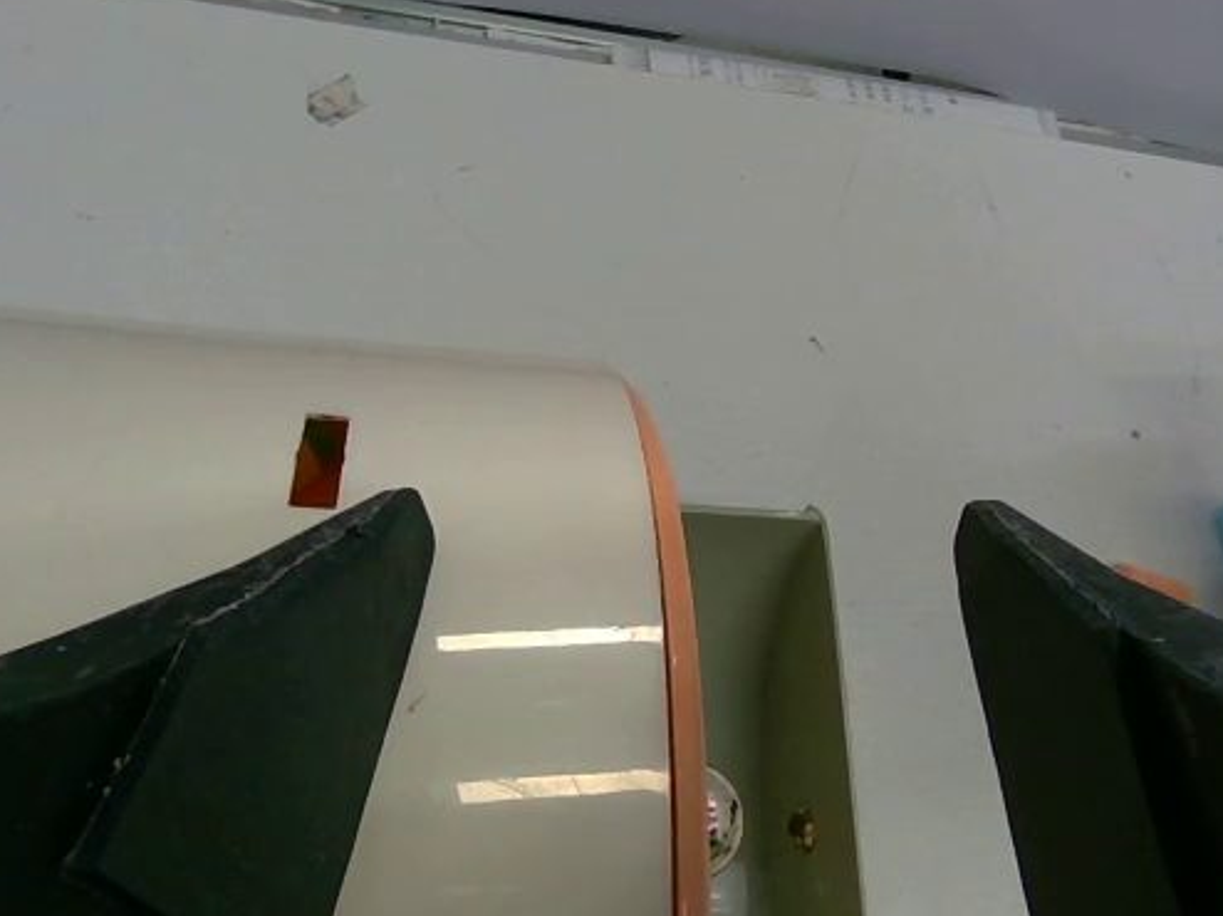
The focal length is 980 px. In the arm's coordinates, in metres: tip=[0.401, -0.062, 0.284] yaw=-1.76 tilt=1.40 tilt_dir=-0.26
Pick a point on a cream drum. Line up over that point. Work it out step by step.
Cream drum: pixel (531, 711)
Spot straight below the gripper: (651, 557)
Offset right in the picture ≈ -0.018 m
Offset up in the picture ≈ -0.027 m
Picture right, in the arm's axes = (cos(yaw), sin(yaw)) = (cos(-1.76), sin(-1.76)) = (-0.188, -0.982)
Picture up, in the arm's axes = (-sin(yaw), cos(yaw)) = (0.982, -0.188)
Move = offset right × picture right + offset up × picture up = -0.018 × (-0.188, -0.982) + (-0.027) × (0.982, -0.188) = (-0.023, 0.023) m
New position = tip + move = (0.401, -0.062) + (-0.023, 0.023) = (0.378, -0.039) m
Length of the move = √((-0.023)² + 0.023²) = 0.033 m
Lined up already (within 0.02 m)? 0.033 ≥ 0.02, so no
